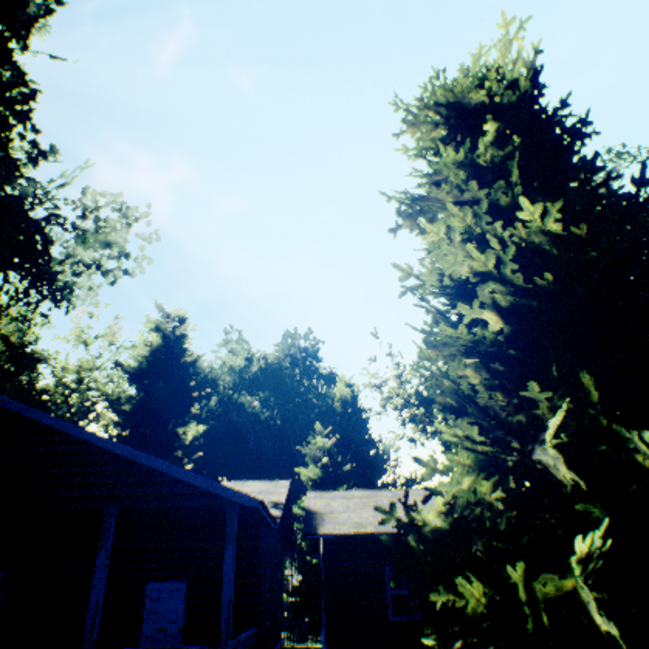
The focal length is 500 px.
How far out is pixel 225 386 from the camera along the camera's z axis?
2716 inches

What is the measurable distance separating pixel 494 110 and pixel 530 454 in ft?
21.9

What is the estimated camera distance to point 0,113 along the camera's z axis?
666 inches

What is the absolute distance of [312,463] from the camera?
4481cm

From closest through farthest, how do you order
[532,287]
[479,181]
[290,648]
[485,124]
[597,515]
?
[597,515] → [532,287] → [479,181] → [485,124] → [290,648]

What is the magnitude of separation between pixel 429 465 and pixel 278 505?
882 centimetres

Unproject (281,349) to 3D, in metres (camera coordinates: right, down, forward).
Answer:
(-6.45, 3.58, 73.21)

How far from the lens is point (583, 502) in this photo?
20.5ft

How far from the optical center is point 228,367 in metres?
73.5

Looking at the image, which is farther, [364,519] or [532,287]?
[364,519]

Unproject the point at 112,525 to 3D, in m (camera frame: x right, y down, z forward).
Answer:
(-4.31, 4.07, 10.13)

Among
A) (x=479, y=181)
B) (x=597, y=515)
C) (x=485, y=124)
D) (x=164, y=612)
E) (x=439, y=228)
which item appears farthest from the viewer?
(x=164, y=612)

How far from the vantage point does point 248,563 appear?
565 inches

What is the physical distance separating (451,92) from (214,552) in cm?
1348

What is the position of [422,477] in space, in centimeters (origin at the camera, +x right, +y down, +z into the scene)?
(157, 247, 817)

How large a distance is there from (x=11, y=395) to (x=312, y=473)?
78.0 ft

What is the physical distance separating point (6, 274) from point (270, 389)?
1515 inches

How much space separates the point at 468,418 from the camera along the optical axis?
8957mm

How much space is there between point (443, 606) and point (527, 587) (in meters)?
2.75

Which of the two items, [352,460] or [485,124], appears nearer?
[485,124]

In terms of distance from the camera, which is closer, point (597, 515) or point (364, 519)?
point (597, 515)

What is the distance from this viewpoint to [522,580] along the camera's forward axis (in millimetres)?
5403

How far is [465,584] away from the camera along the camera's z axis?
17.8ft
